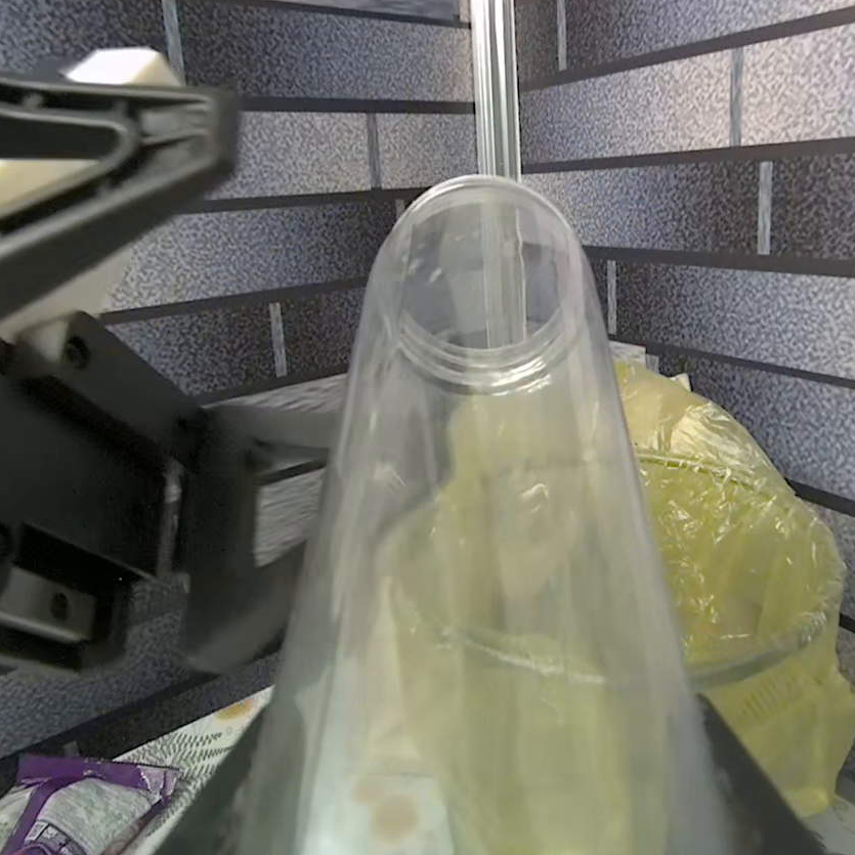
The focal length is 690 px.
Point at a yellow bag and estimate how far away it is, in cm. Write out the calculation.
Pixel: (749, 550)
Edges: (711, 402), (815, 813)
Size in the image = sqrt((815 - 711)^2 + (813 - 402)^2) = 424 px
Actual size: about 23.8 cm
Distance = focal length * actual size / size in the image = 690 * 23.8 / 424 = 38.7 cm
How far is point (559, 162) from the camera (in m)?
0.743
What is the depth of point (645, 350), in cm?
68.8
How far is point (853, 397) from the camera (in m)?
0.531
